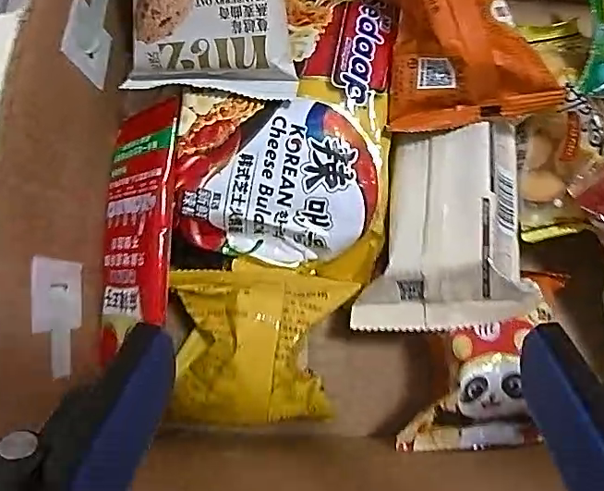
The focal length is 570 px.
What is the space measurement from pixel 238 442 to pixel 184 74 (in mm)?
163

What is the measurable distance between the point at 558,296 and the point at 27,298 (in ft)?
0.785

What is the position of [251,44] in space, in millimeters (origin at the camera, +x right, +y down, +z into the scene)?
(-22, -82, 224)

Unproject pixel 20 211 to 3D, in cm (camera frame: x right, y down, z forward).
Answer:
(-10.5, -1.0, 19.3)

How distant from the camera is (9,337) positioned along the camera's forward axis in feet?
0.604

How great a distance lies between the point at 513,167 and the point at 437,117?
4.4 centimetres

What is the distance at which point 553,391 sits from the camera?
3.69 inches

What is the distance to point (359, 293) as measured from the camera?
258mm

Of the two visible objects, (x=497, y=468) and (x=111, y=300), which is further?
(x=111, y=300)

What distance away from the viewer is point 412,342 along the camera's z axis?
26.5cm

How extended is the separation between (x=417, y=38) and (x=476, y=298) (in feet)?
0.363

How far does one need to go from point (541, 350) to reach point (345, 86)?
167 millimetres

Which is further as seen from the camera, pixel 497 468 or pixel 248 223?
pixel 248 223

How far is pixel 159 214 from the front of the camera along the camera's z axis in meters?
0.234

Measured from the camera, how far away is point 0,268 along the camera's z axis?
180 mm

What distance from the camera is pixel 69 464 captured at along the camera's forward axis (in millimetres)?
75

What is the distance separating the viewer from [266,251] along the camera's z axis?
0.823 ft

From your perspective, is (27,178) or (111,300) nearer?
(27,178)

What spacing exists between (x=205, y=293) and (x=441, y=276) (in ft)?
0.315

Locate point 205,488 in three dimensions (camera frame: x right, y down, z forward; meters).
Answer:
(-0.033, 0.084, 0.181)

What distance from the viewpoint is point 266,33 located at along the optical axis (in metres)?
0.222
